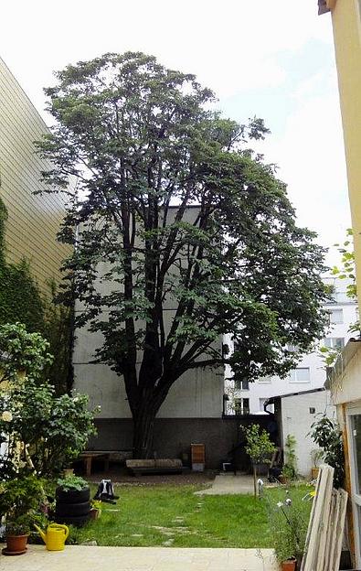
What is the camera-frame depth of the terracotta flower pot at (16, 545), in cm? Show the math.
Edges: (2, 549), (27, 549)
Actual span across the view ≈ 30.6 cm
Apparent span = 27 - 2 = 25 px
Focal length ≈ 500 px
Depth = focal length · actual span / apparent span = 500 · 30.6 / 25 = 612.0 cm
